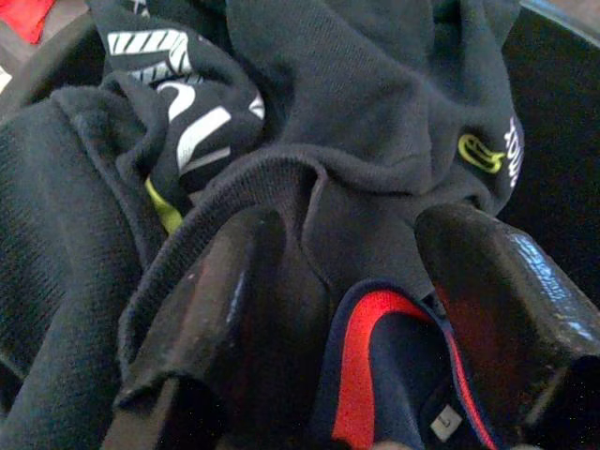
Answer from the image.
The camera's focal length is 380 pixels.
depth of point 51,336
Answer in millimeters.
79

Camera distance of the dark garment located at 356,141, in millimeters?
130

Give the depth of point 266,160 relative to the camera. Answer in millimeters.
102

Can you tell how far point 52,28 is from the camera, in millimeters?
629

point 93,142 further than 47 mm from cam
Yes.

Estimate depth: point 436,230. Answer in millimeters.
100

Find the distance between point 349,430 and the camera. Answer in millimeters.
95

